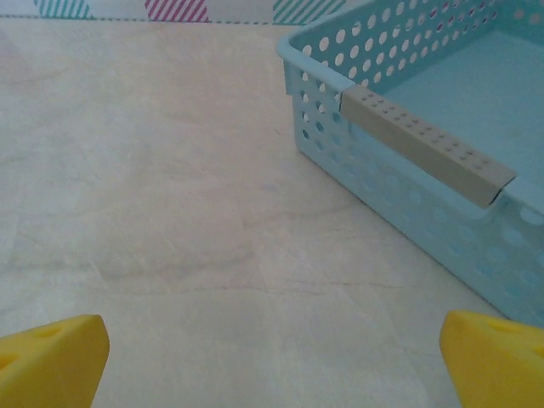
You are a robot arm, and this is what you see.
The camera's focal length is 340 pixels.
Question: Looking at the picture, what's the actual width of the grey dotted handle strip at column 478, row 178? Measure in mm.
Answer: 17

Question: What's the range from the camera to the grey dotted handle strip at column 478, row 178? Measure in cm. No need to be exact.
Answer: 12

